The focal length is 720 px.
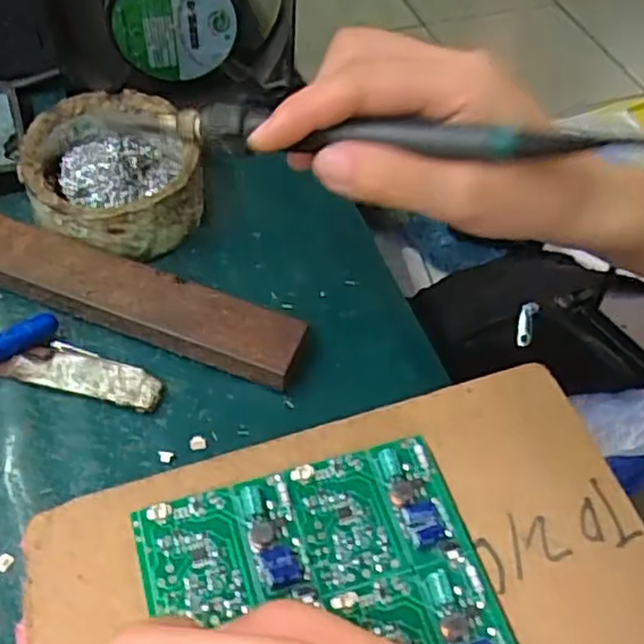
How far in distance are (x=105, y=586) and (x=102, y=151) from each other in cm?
20.9

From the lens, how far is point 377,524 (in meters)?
0.243

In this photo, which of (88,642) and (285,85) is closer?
(88,642)

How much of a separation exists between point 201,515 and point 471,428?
0.354ft

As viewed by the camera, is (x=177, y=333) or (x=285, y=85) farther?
(x=285, y=85)

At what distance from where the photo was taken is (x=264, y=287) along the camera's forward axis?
33.7cm

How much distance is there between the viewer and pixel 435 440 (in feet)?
0.895

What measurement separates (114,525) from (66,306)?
4.28 inches

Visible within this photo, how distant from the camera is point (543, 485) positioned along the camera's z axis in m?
0.267

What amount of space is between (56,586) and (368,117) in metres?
0.196

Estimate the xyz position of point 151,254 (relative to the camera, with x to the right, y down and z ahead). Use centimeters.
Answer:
(-8.1, -3.2, 34.0)

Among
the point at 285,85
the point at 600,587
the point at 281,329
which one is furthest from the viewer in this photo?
the point at 285,85

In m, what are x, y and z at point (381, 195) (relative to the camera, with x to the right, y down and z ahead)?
(0.021, -0.046, 0.264)

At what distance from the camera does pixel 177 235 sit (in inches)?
13.58

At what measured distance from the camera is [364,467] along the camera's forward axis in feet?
0.836

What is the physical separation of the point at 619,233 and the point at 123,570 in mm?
230

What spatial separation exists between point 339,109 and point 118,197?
13.4 centimetres

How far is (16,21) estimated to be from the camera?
0.386 m

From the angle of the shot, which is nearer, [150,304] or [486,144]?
[486,144]

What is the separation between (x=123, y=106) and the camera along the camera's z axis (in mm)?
361

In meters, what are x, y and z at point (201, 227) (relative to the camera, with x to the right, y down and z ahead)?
(-0.060, -0.046, 0.353)

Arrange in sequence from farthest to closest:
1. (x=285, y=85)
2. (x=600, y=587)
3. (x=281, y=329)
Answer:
(x=285, y=85)
(x=281, y=329)
(x=600, y=587)

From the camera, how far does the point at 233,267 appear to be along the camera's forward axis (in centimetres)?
34.3
